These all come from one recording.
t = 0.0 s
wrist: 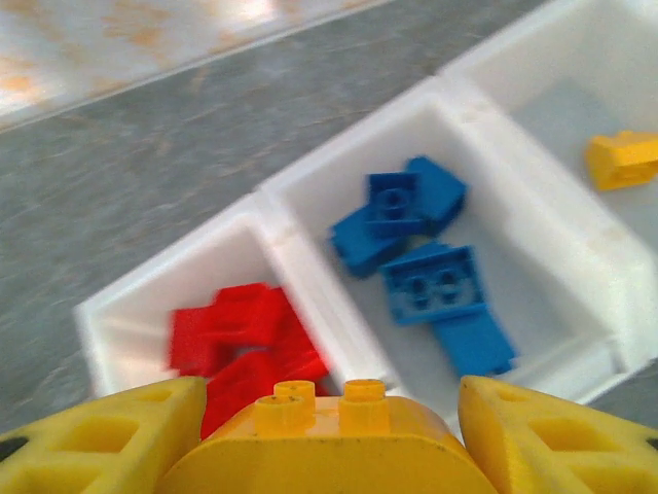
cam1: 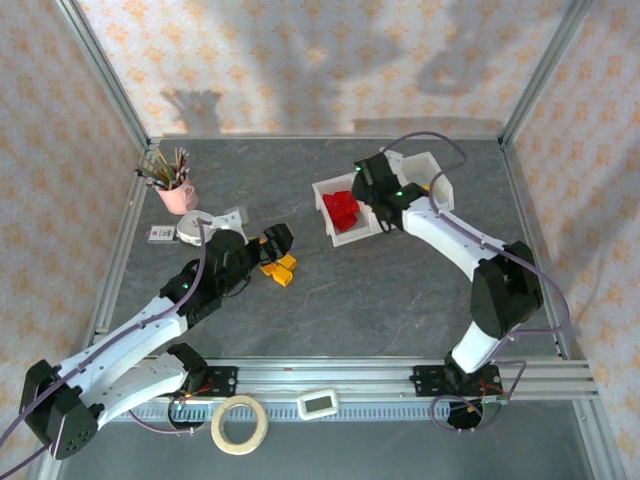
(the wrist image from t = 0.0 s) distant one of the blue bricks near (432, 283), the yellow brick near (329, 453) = blue bricks
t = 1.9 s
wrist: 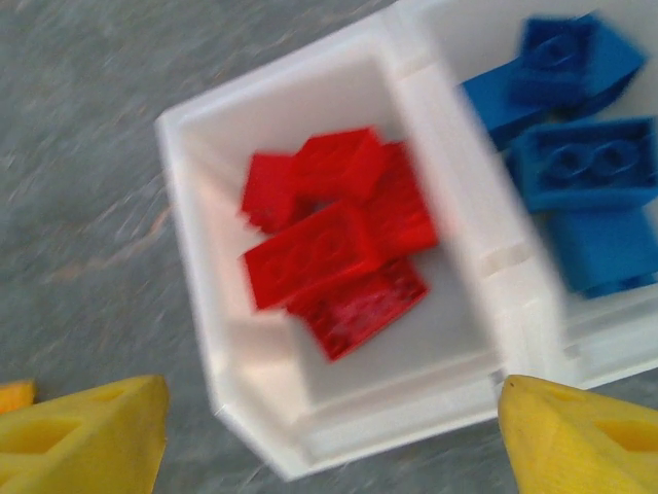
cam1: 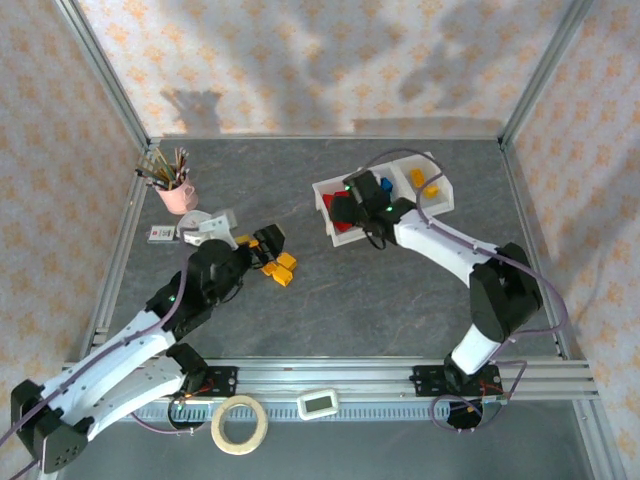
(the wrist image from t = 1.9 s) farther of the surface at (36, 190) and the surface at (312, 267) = surface at (36, 190)
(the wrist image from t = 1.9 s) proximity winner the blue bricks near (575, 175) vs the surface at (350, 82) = blue bricks near (575, 175)
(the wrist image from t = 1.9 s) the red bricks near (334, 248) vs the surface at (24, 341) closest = red bricks near (334, 248)
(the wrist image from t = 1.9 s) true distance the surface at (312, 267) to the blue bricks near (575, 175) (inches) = 4.7
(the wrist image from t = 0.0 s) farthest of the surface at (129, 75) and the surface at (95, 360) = surface at (129, 75)
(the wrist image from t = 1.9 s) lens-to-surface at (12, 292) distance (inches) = 11.5
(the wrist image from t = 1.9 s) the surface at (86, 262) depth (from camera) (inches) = 11.1
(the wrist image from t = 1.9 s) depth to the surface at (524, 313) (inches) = 5.4
